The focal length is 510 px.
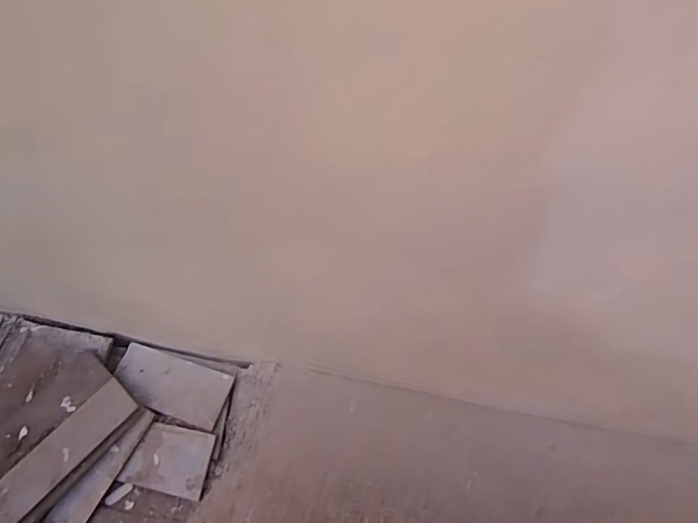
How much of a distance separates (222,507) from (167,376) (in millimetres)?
213

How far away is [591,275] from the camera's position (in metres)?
0.568

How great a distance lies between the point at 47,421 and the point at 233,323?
33.8cm

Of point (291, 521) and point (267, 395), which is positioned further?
point (267, 395)

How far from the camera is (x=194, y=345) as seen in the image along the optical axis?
0.811 meters

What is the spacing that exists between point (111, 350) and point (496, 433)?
62.2cm

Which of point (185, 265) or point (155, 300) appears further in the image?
point (155, 300)

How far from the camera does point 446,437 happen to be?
785 mm

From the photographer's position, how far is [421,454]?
0.776 metres

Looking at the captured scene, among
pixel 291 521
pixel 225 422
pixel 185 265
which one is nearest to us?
pixel 185 265

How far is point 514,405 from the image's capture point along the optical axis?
0.799 meters

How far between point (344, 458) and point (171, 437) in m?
0.263

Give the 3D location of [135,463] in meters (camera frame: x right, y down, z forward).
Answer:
(-0.323, 0.300, 0.774)

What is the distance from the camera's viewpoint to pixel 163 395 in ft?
2.672

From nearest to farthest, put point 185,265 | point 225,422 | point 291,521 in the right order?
point 185,265 → point 291,521 → point 225,422

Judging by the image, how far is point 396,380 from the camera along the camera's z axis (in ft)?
2.649

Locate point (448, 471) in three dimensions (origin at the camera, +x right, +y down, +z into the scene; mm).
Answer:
(130, 285, 766)

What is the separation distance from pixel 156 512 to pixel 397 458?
354 millimetres

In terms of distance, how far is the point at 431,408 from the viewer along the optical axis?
2.618 feet

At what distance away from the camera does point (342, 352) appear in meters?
0.808

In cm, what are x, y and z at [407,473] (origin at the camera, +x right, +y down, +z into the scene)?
(7.4, 28.9, 76.4)

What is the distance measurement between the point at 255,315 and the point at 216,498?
0.862 feet
